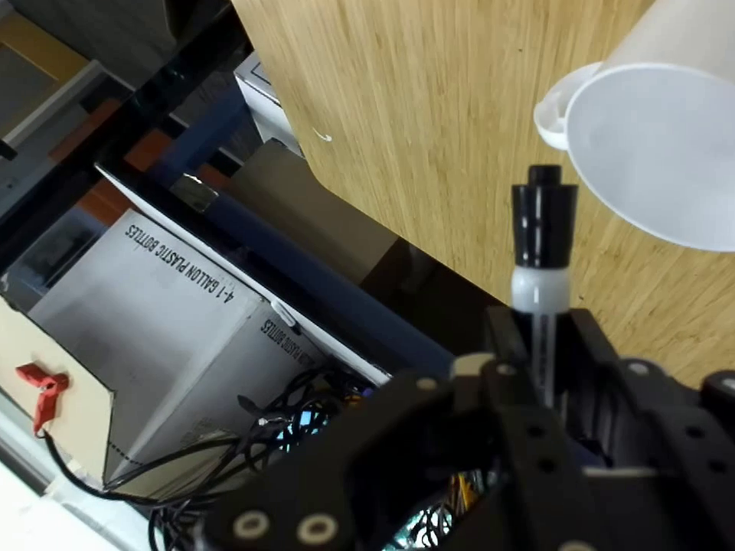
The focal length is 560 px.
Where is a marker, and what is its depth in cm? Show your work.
Position in the image: (544, 200)
Edge pixels: (511, 283), (569, 287)
Size in pixels = √((569 - 511)² + (287 - 283)²) = 58 px
Actual size ≈ 1.6 cm
Depth = focal length · actual size / size in pixels = 560 · 1.6 / 58 = 15.4 cm
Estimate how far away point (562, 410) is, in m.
0.163
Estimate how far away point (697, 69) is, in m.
0.134
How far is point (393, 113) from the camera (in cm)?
41.4
